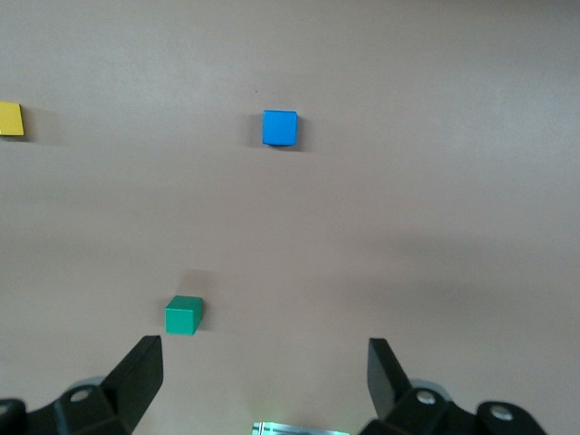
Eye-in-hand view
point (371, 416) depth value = 692mm
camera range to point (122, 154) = 584mm
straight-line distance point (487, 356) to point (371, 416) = 252mm
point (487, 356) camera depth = 656mm
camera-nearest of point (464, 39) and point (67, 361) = Point (464, 39)
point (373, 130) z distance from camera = 569mm
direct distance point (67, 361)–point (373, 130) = 716mm
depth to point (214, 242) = 617mm
